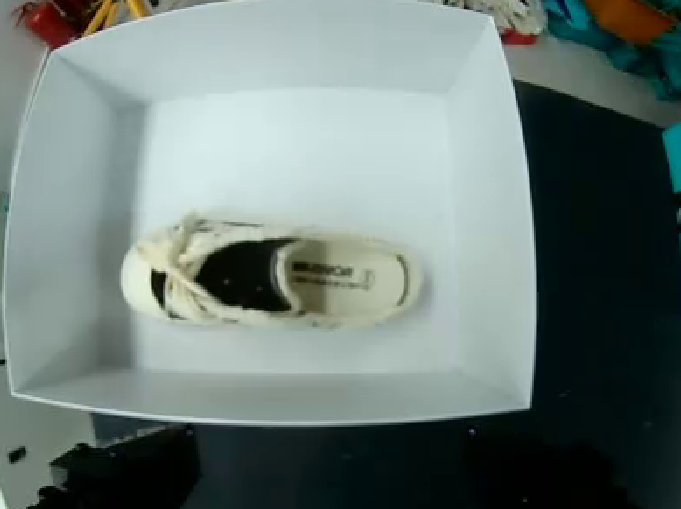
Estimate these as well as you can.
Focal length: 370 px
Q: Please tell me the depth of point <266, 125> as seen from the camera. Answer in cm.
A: 36 centimeters
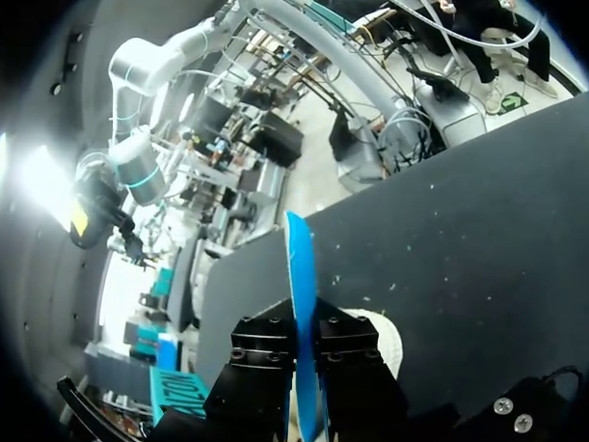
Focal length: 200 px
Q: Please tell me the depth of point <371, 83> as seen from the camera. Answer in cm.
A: 65 centimeters
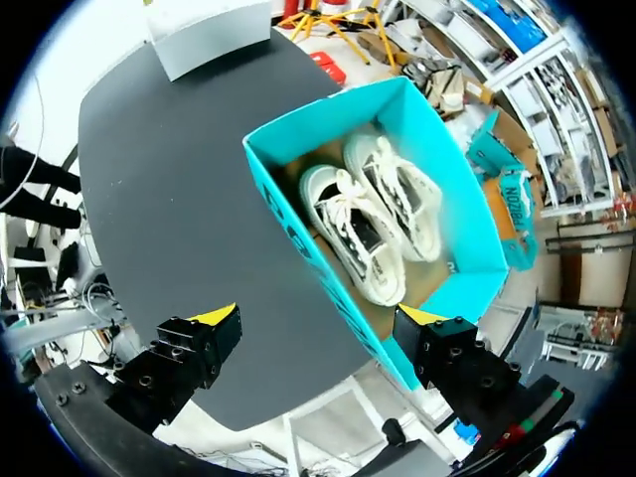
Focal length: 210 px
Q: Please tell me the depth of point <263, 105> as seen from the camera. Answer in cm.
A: 36 centimeters
